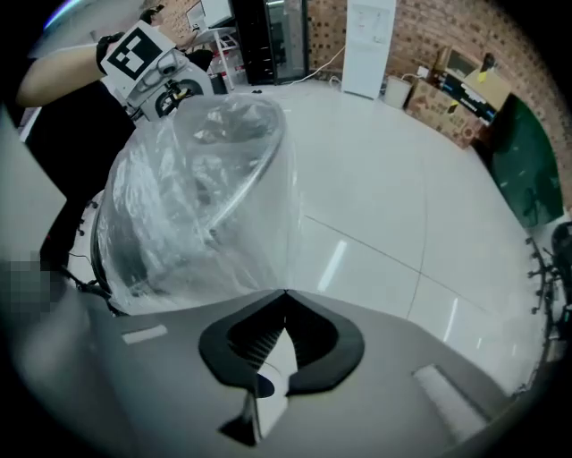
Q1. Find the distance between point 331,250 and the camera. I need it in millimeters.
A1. 342 mm

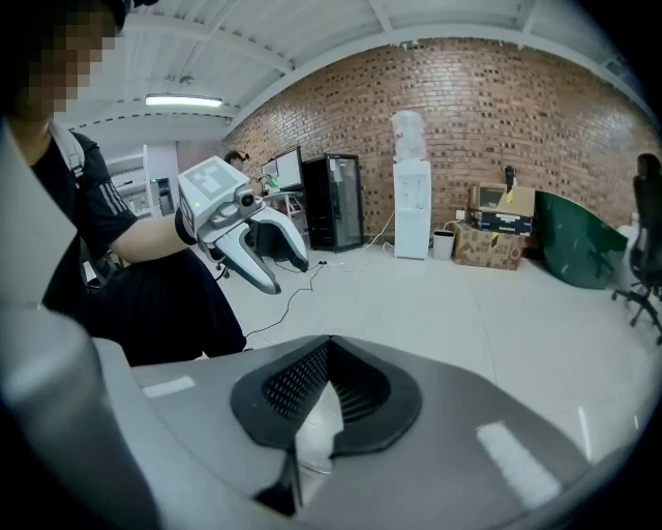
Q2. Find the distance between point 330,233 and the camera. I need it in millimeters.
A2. 1708 mm

